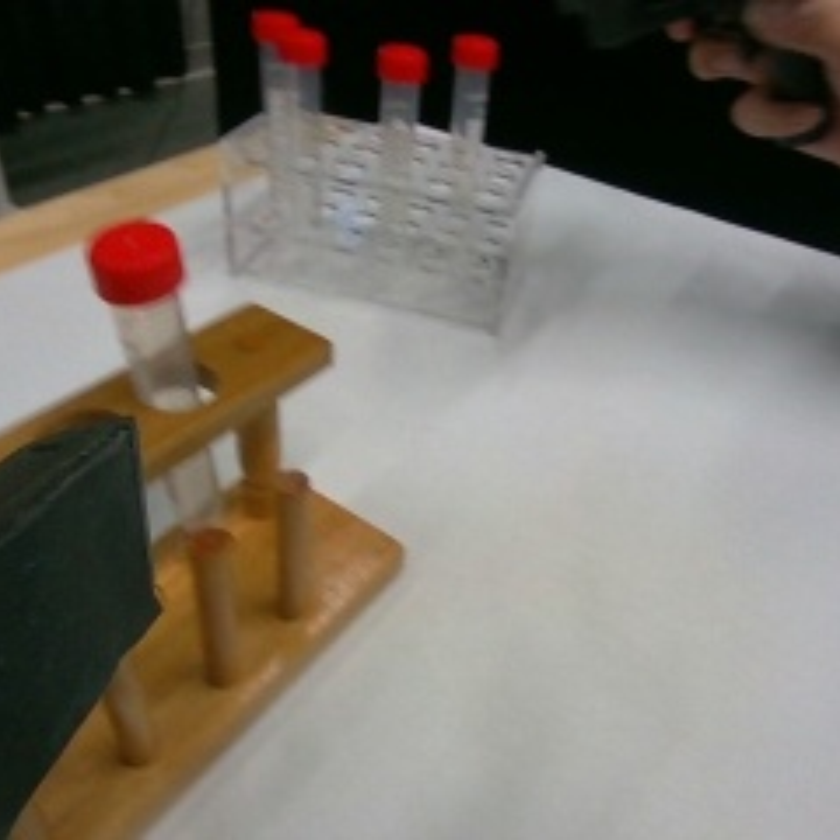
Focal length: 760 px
Grasp planning: width of the red cap at (134, 253)? Measure in cm. A rough figure will do. Answer in JSON.
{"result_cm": 2}
